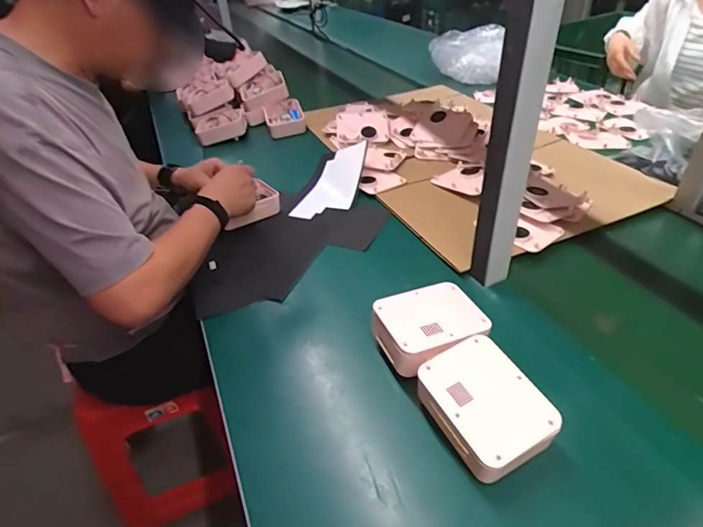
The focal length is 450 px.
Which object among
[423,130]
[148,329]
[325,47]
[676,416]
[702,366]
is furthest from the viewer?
[325,47]

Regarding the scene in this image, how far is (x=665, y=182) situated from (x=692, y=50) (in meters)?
0.58

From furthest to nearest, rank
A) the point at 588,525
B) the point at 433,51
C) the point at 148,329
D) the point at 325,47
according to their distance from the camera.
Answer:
the point at 325,47 → the point at 433,51 → the point at 148,329 → the point at 588,525

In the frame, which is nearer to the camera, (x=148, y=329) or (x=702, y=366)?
(x=702, y=366)

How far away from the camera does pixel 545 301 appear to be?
0.66 meters

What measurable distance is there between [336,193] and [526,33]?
0.50 meters

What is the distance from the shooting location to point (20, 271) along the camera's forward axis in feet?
1.99

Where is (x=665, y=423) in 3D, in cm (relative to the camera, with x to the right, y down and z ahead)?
(34.2, 17.5, 48.6)

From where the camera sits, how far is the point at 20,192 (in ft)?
1.69

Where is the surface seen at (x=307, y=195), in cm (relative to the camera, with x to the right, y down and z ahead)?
(-9.2, -14.1, 93.1)

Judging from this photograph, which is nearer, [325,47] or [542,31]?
[542,31]

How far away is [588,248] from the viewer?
2.618 ft

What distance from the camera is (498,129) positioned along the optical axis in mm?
529

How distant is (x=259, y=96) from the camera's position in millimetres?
1210

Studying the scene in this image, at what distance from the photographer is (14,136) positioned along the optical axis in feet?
1.62

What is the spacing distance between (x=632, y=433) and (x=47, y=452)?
4.991 ft

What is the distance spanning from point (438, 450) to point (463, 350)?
111 mm

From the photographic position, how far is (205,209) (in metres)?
0.70

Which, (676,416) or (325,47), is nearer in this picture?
(676,416)

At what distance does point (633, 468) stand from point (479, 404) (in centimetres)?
16.7

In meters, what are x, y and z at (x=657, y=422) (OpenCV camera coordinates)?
(0.335, 0.174, 0.490)

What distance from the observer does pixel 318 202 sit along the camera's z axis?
2.943 ft

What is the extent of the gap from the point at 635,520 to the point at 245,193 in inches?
26.78
